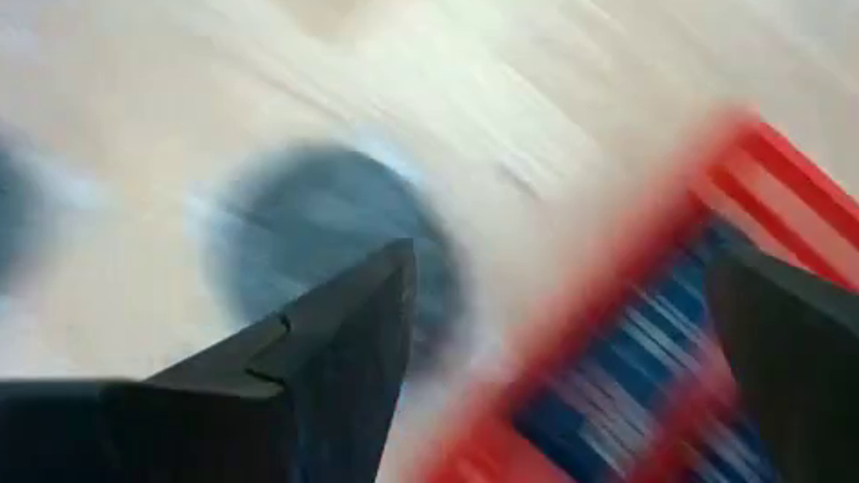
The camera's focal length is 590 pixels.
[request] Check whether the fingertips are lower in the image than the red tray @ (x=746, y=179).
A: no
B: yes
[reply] B
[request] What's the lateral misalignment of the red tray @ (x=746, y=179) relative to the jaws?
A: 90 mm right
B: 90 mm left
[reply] A
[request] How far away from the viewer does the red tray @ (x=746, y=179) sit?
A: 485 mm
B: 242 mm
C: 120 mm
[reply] B
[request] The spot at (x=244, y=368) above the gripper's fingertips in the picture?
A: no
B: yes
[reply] A
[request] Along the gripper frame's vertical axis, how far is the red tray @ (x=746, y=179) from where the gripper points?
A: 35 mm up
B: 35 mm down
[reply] B
